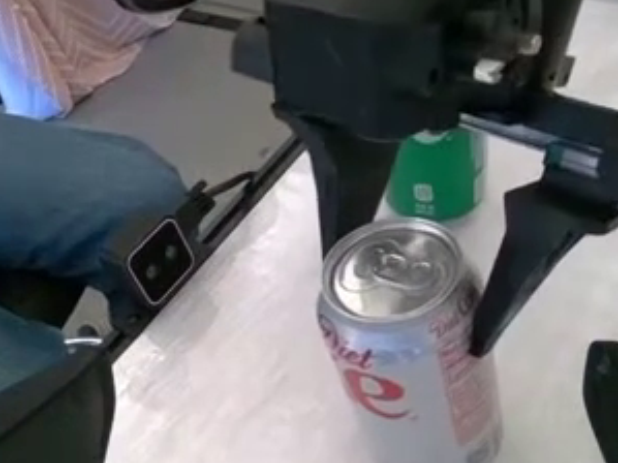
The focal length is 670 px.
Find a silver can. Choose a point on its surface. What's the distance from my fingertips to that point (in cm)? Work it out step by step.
Where the fingertips would meet: pixel (353, 382), depth: about 10.9 cm
Silver can: pixel (414, 375), depth: about 24.8 cm
Forward = object depth - fingertip depth = 24.8 - 10.9 = 13.9 cm
Right of the fingertips: about 3.6 cm
Down from the fingertips: about 2.1 cm
Straight-line distance = sqrt(forward^2 + right^2 + down^2) = sqrt(13.9^2 + 3.6^2 + 2.1^2) = 14.5 cm
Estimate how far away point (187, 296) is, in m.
0.427
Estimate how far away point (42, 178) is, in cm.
68.8
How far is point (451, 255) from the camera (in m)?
0.253
